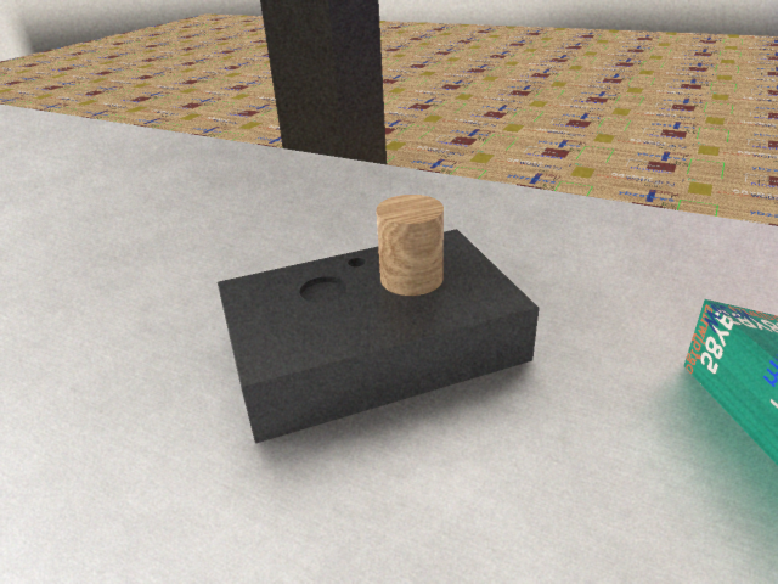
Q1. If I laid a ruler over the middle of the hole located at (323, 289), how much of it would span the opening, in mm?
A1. approx. 24 millimetres

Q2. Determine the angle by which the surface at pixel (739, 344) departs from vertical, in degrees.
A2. approx. 0°

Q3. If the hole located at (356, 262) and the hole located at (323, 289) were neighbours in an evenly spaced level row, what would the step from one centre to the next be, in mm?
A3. approx. 30 millimetres

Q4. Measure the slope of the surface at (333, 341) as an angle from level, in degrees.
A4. approx. 0°

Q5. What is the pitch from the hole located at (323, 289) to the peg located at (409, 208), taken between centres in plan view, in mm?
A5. approx. 46 millimetres

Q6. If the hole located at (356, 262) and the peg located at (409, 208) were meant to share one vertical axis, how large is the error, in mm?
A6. approx. 35 millimetres

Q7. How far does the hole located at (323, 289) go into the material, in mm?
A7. approx. 4 millimetres

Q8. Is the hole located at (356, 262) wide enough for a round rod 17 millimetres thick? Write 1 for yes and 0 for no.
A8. 0

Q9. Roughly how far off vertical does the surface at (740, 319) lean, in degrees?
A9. approx. 68°

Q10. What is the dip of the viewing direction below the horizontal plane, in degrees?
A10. approx. 34°

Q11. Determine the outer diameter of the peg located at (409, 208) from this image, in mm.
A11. approx. 33 millimetres

